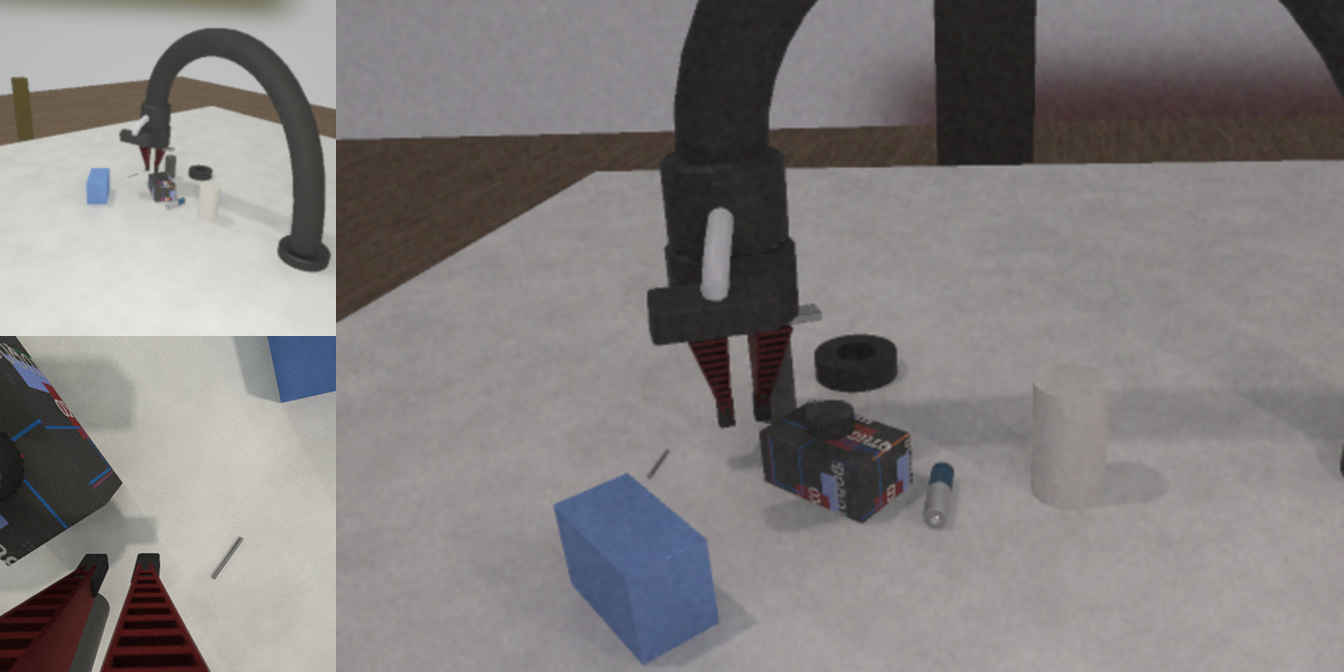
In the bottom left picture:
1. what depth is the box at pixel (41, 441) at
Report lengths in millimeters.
80 mm
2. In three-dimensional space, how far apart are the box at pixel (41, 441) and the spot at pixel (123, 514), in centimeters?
6.0 cm
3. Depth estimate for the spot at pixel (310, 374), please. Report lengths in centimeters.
8.3 cm
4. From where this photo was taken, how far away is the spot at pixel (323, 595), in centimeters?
15.1 cm
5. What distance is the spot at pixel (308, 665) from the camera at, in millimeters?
172 mm
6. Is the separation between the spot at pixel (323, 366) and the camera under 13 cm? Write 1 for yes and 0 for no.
1
